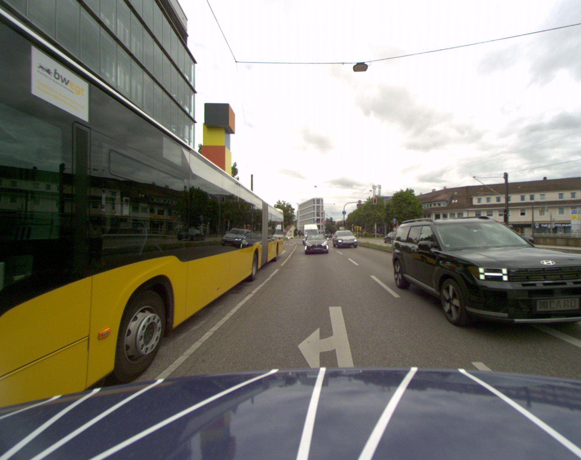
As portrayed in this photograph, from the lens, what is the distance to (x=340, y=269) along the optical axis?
11.9 metres

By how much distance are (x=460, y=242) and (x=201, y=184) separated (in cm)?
552

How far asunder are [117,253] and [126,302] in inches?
23.3

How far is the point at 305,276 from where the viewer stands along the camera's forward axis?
1027 cm

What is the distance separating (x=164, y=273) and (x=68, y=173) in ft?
5.38

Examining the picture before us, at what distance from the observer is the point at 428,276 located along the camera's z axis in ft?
15.5

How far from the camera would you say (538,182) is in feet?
167

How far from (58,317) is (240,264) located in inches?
194

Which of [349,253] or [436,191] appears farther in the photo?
[436,191]

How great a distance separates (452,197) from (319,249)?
55.3m

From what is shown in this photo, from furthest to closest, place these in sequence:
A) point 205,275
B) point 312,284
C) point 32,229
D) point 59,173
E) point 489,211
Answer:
point 489,211, point 312,284, point 205,275, point 59,173, point 32,229

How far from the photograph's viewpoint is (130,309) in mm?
2982

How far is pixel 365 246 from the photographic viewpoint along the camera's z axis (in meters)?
24.5

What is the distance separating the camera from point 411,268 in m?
5.62

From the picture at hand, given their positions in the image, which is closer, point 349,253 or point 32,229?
point 32,229

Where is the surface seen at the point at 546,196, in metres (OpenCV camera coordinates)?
(50.35, -6.50, 46.85)

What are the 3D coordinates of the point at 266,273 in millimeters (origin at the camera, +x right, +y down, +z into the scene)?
(-858, 1797, 11348)

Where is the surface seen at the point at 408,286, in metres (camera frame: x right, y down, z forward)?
(2.75, 1.30, 5.86)

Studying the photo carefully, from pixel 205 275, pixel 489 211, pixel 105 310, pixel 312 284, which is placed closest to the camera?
pixel 105 310

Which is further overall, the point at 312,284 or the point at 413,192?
the point at 413,192

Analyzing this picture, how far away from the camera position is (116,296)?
2.72m

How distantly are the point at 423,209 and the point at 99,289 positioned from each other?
212 feet

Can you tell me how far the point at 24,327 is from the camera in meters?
1.92
